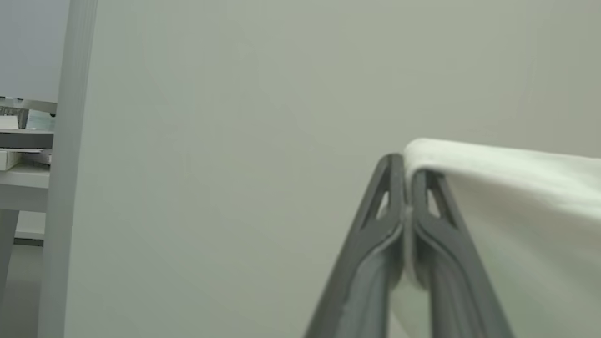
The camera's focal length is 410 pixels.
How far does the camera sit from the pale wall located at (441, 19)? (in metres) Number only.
0.394
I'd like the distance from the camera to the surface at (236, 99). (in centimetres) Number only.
41.9
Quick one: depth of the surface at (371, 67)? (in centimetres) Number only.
40.4
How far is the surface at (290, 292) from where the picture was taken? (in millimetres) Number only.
431
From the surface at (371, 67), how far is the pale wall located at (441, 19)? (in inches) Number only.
3.5
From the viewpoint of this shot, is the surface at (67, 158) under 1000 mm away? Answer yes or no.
yes
